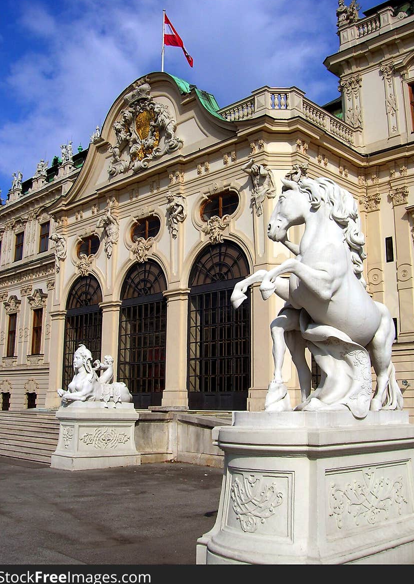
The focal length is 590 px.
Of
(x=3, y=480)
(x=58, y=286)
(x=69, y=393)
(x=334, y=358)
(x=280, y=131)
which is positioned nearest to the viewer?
(x=334, y=358)

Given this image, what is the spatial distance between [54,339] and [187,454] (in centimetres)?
1450

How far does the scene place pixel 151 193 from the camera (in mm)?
23464

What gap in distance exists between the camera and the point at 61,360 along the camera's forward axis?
27.0 meters

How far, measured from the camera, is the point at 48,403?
26.5 meters

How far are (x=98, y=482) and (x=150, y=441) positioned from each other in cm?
384

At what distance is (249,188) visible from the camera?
19.6 m

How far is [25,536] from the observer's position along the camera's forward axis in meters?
6.31

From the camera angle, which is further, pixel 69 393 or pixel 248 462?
pixel 69 393

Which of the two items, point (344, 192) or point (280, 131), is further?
point (280, 131)

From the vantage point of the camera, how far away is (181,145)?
73.7ft

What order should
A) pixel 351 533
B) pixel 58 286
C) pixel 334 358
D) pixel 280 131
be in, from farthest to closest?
pixel 58 286
pixel 280 131
pixel 334 358
pixel 351 533

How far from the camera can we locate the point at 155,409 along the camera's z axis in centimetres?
1960

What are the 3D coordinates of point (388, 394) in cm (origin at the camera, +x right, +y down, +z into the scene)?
(172, 97, 558)

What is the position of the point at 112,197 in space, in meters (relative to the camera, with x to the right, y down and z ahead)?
(-4.01, -4.03, 25.10)

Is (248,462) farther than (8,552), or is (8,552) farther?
(8,552)

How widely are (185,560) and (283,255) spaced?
1408 cm

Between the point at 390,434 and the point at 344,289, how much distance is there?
48.9 inches

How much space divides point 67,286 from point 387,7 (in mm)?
17764

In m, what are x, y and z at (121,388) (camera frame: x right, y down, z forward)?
(-2.15, 2.41, 14.82)

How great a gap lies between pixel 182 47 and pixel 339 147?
919 cm

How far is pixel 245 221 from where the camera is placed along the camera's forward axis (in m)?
19.7

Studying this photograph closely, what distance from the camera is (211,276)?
2067 centimetres
